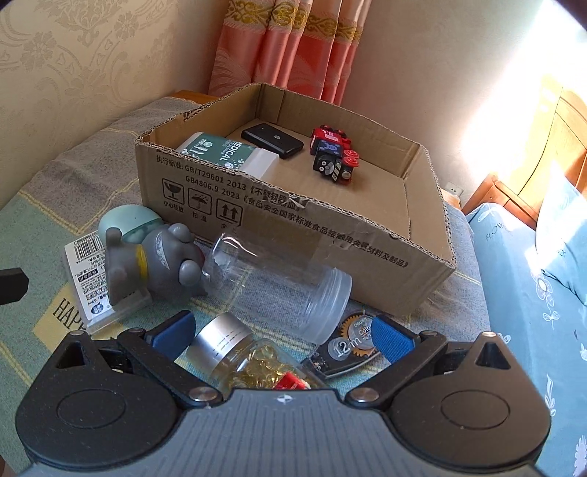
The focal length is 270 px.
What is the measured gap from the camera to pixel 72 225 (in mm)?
198

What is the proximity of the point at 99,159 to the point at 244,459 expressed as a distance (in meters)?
0.321

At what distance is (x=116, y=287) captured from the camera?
140 millimetres

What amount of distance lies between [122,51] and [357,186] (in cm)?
38.9

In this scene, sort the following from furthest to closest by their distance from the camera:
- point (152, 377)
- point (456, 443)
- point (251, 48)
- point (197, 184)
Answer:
1. point (251, 48)
2. point (197, 184)
3. point (152, 377)
4. point (456, 443)

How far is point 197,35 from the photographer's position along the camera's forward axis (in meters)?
0.387

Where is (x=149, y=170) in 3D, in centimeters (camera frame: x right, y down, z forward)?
(-10.2, -6.1, 18.3)

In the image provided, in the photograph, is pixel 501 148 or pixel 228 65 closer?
pixel 228 65

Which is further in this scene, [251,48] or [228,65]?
[228,65]

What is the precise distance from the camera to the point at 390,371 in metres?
0.065

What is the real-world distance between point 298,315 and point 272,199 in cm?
7.4

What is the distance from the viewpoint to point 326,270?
173 millimetres

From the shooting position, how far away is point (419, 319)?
22.7 cm

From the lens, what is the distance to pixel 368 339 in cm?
19.1

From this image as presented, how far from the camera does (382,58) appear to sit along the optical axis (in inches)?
30.32

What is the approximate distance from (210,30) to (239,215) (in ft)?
1.625

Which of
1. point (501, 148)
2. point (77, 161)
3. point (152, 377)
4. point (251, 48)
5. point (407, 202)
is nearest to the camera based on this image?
point (152, 377)

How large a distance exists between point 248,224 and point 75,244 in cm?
14.9

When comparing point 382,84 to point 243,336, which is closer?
point 243,336

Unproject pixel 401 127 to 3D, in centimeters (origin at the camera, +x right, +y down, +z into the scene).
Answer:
(46.7, -49.2, 93.3)

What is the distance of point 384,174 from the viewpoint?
36.5 centimetres

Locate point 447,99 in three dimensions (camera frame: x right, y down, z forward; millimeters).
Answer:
(628, -582, 788)

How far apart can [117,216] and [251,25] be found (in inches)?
17.60
